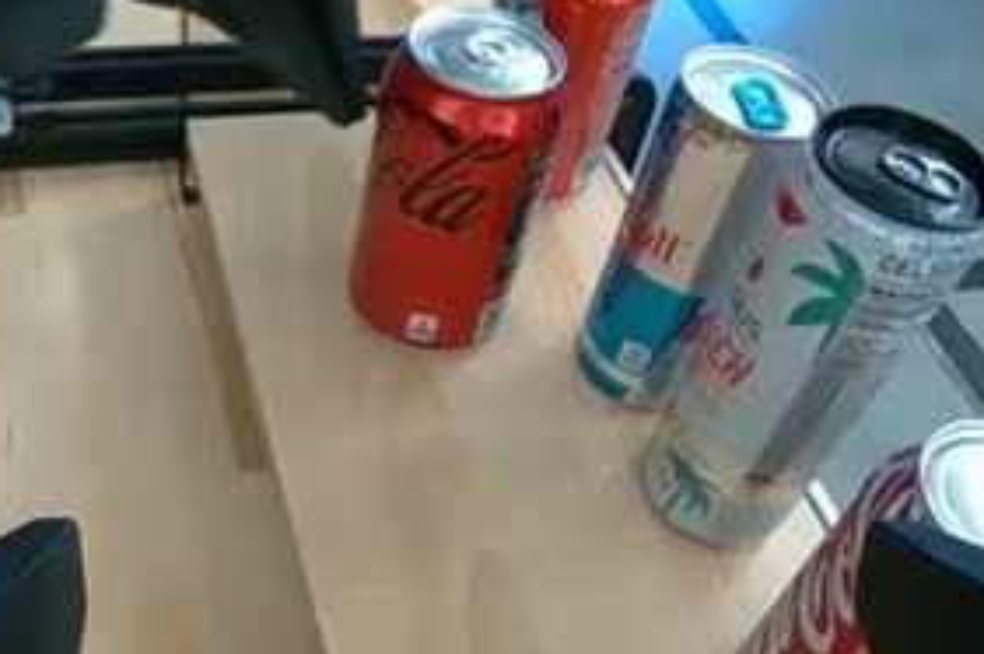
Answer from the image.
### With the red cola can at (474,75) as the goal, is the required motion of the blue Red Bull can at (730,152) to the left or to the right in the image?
Left.

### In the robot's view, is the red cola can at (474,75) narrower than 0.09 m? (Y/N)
Y.

